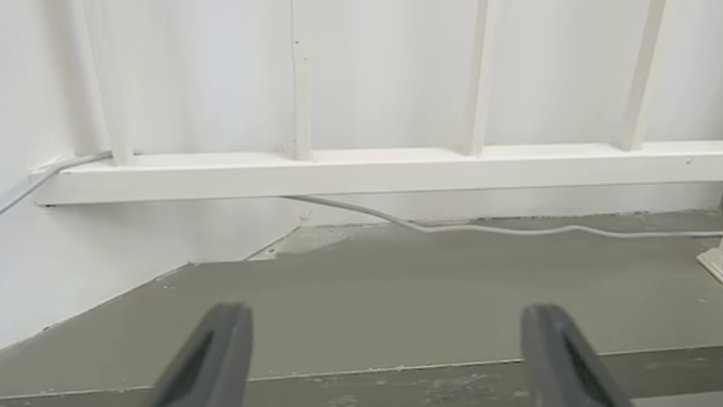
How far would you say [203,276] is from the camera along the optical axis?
900 millimetres

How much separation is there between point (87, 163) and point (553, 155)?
1.723 feet

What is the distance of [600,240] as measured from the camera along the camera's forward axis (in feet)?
3.302

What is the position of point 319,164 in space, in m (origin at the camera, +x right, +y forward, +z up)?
(-0.046, 0.757, 0.042)

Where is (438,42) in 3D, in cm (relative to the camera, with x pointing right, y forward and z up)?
(10.9, 97.9, 22.5)

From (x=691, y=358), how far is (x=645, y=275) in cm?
16.4

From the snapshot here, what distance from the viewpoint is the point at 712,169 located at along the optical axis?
83.2cm

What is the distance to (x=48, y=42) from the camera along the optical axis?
687mm

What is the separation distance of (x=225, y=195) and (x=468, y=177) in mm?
276

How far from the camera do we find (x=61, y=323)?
792 millimetres

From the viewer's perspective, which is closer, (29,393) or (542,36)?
(29,393)

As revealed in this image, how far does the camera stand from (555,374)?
89 mm

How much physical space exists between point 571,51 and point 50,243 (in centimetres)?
74.5

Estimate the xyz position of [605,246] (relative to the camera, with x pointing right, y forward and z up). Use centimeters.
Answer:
(36.1, 99.1, -6.4)

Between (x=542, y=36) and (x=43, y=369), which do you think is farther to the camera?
(x=542, y=36)

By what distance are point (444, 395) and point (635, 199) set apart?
0.517 metres

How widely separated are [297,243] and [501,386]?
389 millimetres

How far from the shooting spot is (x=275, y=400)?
722mm

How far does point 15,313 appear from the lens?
2.436 feet

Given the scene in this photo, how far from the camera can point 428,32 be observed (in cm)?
97.0
